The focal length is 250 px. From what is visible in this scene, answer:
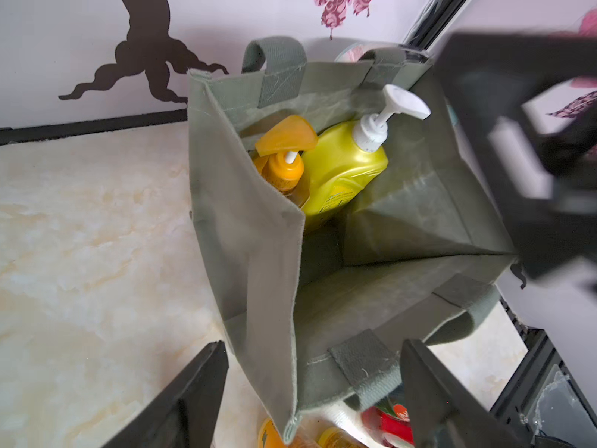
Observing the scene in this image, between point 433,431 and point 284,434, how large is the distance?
9.6 centimetres

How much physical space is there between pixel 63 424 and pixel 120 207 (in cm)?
24.2

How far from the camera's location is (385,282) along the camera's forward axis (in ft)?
0.857

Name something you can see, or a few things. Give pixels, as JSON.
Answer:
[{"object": "bag", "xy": [245, 240]}]

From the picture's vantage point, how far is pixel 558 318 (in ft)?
1.920

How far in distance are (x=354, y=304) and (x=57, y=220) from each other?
0.396 metres

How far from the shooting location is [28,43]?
0.317 meters

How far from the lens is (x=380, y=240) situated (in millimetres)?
347

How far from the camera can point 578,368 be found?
581 millimetres

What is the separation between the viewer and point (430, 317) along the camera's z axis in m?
0.193

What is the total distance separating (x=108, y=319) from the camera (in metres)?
0.334

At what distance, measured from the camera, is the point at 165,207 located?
1.314 ft

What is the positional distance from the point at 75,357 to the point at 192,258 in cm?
16.0

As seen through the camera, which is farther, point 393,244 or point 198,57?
point 198,57

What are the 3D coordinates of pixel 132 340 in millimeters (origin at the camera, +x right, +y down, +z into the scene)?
(-210, 138, 335)

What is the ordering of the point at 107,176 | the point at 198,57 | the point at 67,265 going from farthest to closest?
the point at 198,57 → the point at 107,176 → the point at 67,265

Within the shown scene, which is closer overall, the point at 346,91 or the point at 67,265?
the point at 346,91

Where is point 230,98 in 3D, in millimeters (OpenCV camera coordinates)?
(-48, -85, 180)
